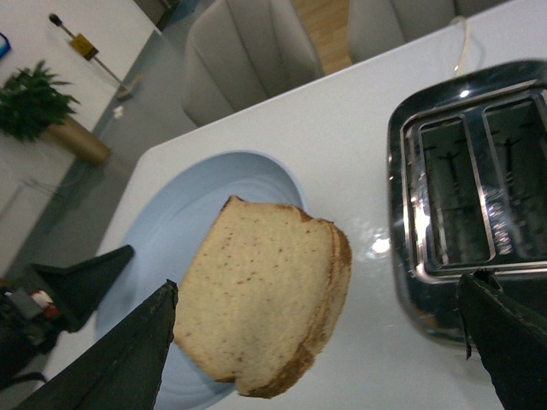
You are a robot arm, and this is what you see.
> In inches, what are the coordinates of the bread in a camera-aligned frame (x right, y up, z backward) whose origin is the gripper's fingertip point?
(-0.6, -0.9, -3.4)
